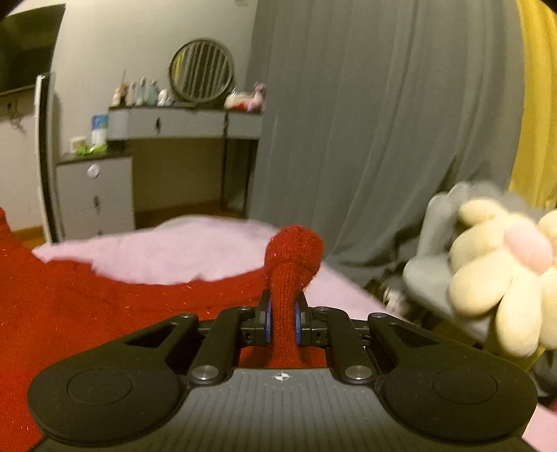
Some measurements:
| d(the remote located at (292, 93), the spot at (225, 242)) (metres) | Not visible |
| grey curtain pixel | (366, 122) |
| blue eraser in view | N |
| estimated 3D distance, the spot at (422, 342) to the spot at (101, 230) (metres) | 1.380 |
